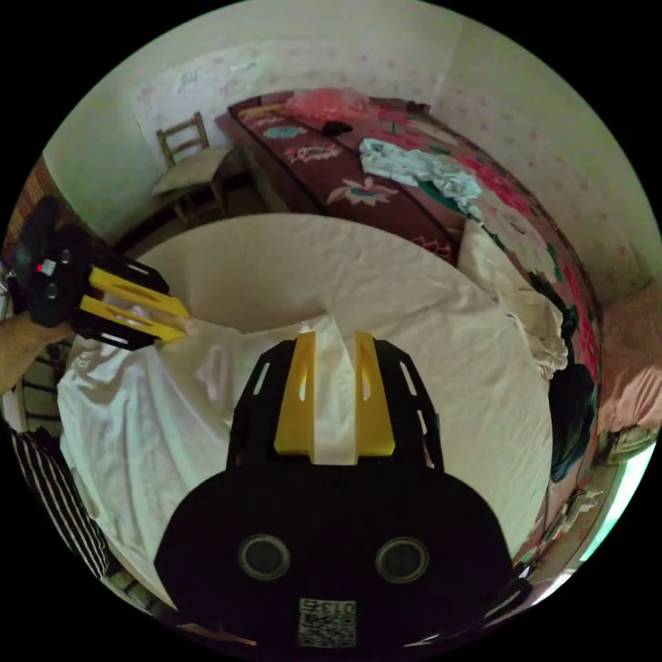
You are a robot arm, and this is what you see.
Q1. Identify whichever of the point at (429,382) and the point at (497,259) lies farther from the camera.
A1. point at (497,259)

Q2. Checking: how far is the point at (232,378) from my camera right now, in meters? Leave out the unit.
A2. 0.180

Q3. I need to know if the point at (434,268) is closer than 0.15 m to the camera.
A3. no

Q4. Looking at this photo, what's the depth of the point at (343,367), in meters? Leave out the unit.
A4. 0.197

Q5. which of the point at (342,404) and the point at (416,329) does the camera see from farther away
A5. point at (416,329)

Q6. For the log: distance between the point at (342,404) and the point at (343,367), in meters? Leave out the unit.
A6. 0.037

